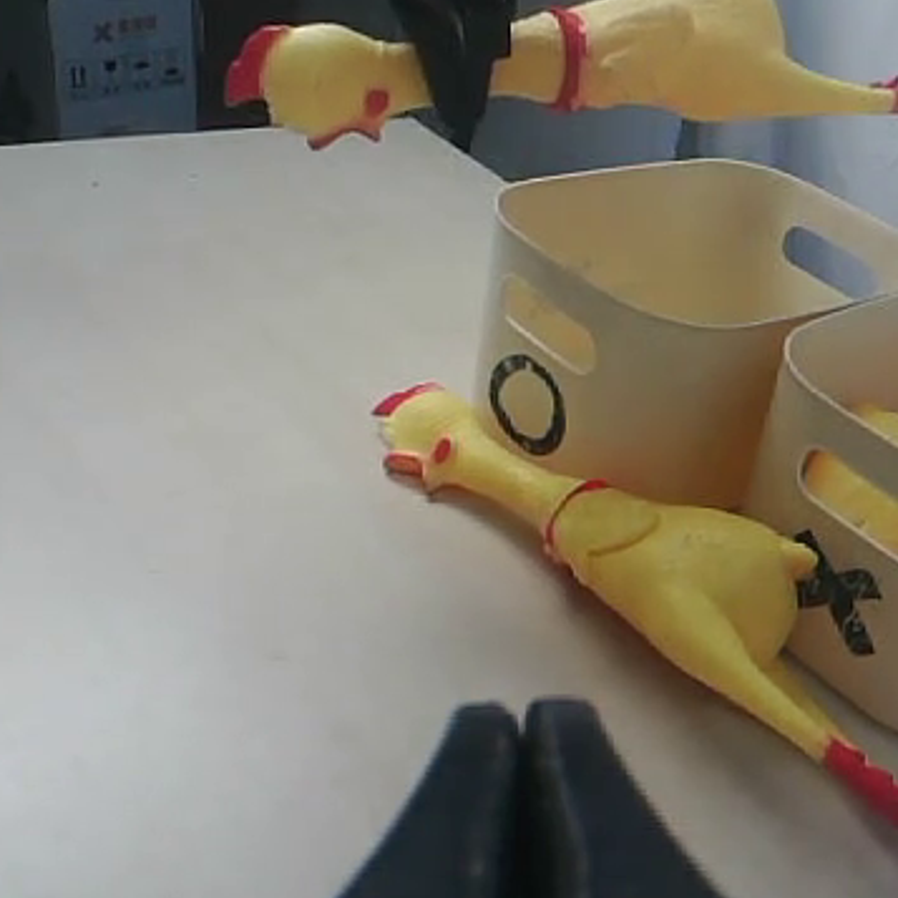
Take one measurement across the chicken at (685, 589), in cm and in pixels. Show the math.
True size ≈ 7.1 cm
Endpoints: (650, 640), (736, 516)
Size in the image = √((736 - 650)² + (640 - 516)²) = 151 px
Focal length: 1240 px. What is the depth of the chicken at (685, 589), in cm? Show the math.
Distance from the camera = focal length · true size / size in the image = 1240 · 7.1 / 151 = 58.3 cm
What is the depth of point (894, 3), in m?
0.94
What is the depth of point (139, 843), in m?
0.47
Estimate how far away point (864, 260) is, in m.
0.77
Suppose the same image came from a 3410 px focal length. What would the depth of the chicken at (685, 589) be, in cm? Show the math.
Distance from the camera = focal length · true size / size in the image = 3410 · 7.1 / 151 = 160.3 cm
